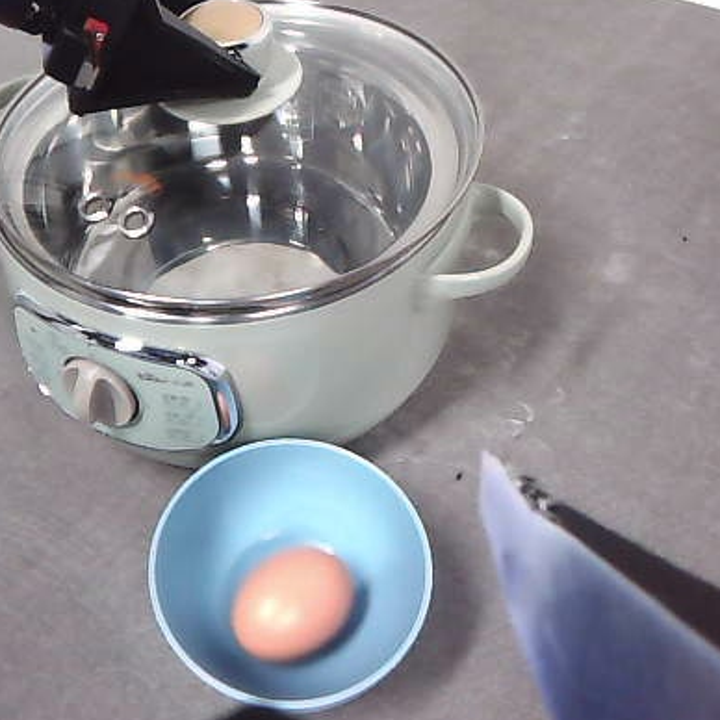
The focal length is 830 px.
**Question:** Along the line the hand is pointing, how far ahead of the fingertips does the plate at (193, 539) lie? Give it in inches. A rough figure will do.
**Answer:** Roughly 8 in ahead of the tips.

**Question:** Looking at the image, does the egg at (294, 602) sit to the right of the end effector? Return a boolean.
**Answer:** True

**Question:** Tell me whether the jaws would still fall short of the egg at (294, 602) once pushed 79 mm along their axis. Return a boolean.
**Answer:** True

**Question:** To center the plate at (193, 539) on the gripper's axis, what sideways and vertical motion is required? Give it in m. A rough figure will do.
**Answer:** To center the plate at (193, 539) on the tool axis, the gripper moves 0.02 m to the left and 0.16 m down.

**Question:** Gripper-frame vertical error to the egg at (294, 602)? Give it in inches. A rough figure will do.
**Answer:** For the arm to point straight at the egg at (294, 602), its up/down shift in the gripper frame is 7 in down.

